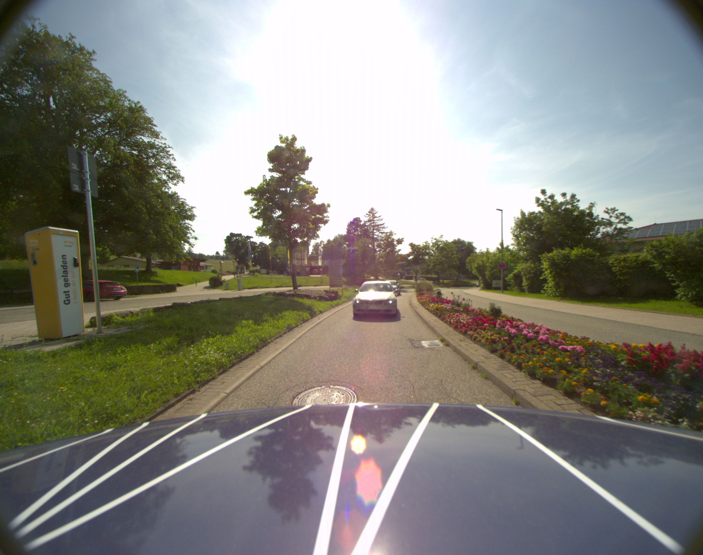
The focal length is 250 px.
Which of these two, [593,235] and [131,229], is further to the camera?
[131,229]

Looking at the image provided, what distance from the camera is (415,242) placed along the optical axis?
53116mm

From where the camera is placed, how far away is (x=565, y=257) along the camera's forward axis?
14.5m

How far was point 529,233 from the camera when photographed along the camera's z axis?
65.8 ft

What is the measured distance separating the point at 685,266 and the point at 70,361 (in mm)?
17865

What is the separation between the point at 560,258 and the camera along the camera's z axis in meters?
14.5

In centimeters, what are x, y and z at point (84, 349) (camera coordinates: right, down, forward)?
(-445, 115, 410)

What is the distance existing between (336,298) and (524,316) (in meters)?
9.94

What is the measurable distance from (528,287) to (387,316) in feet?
52.9

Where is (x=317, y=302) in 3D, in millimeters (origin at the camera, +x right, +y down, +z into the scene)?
(-1931, 1242, 13515)

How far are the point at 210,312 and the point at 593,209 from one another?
87.2ft

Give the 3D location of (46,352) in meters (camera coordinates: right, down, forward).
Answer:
(-4.86, 1.15, 3.92)

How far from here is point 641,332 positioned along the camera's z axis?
715 centimetres

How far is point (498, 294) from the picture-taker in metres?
22.1

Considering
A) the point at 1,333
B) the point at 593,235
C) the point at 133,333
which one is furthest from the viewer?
the point at 593,235

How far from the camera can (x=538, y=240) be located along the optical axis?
20.5 m

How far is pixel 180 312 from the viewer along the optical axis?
24.9 ft

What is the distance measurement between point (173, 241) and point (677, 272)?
1376 inches

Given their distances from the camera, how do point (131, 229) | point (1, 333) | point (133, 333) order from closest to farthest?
point (133, 333), point (1, 333), point (131, 229)

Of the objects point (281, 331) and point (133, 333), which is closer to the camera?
point (133, 333)

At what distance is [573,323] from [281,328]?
9.84m

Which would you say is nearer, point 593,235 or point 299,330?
point 299,330

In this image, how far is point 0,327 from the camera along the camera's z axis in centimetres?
806
